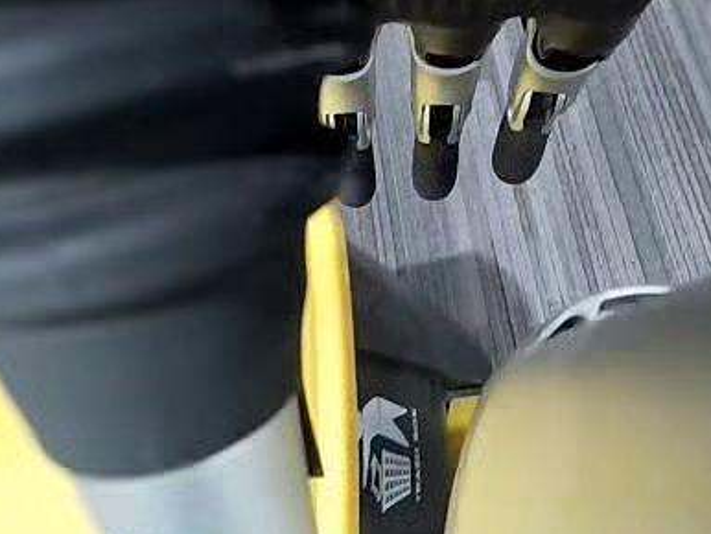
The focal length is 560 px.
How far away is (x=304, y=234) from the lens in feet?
0.209

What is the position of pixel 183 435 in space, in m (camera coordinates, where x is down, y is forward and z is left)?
(0.018, 0.062, 0.019)

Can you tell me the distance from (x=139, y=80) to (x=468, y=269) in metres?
0.634

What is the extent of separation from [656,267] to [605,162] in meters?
0.134

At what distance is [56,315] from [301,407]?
0.115 ft

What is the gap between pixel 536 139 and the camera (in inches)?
5.71

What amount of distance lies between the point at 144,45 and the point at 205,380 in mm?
34

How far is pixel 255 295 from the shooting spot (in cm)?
6.0

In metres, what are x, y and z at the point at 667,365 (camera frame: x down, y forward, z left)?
(0.019, 0.102, -0.059)

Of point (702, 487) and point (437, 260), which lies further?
point (437, 260)

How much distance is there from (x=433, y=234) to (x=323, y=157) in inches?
25.36

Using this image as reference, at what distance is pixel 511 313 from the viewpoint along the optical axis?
0.618m

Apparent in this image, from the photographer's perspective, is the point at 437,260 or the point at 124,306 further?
the point at 437,260

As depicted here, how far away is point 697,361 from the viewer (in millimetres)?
96

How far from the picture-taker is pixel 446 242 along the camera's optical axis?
0.684m

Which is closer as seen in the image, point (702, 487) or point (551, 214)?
point (702, 487)

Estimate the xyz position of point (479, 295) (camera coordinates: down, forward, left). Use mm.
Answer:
(34, 644, -145)

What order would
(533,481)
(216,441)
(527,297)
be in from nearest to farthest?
(216,441)
(533,481)
(527,297)

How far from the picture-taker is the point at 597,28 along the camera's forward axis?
0.086 meters

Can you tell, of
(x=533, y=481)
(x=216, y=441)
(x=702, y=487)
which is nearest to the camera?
(x=216, y=441)

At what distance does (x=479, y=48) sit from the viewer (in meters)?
0.117

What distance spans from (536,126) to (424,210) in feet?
1.886

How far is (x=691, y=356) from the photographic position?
0.321 feet
